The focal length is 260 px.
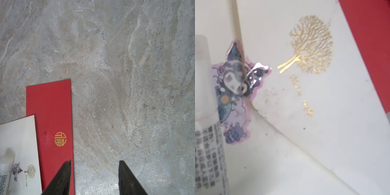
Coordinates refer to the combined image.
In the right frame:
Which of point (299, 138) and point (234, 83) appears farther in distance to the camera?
point (299, 138)

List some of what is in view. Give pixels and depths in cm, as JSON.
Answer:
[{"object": "loose glue stick", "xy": [200, 168], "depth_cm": 8.2}, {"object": "sticker", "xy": [234, 84], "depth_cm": 10.8}]

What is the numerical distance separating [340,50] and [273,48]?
0.121 feet

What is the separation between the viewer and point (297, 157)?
0.431ft

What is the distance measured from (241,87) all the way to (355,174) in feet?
0.268

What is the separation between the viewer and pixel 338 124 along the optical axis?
0.143 meters

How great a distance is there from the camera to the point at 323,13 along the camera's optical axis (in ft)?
0.425

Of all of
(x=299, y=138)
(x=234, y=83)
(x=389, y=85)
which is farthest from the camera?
(x=389, y=85)

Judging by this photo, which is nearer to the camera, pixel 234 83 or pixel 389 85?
pixel 234 83

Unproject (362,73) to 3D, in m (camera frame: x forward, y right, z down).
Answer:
(0.149, 0.033, -0.011)

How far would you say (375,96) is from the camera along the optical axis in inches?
6.19

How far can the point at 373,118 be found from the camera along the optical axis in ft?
0.523

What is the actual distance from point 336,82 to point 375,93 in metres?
0.029

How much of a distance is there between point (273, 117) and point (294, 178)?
32 mm

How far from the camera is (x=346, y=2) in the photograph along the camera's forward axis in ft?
0.452

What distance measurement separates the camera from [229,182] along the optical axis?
4.48 inches

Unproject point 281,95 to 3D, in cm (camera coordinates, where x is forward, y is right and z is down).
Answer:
(12.2, -0.6, -0.1)

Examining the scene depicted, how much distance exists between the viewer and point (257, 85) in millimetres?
114
